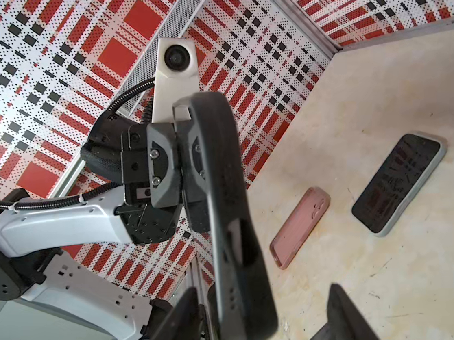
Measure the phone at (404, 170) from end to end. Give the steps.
Real size ≈ 15.0 cm
Edges: (365, 225), (430, 135)
Size in pixels = √((430 - 365)² + (225 - 135)²) = 111 px
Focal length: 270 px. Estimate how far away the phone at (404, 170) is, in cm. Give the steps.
Depth = focal length · real size / size in pixels = 270 · 15.0 / 111 = 36.5 cm
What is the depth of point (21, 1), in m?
0.636
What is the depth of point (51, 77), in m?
0.679
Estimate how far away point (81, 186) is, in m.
0.737
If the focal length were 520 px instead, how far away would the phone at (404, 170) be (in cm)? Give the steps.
Depth = focal length · real size / size in pixels = 520 · 15.0 / 111 = 70.3 cm
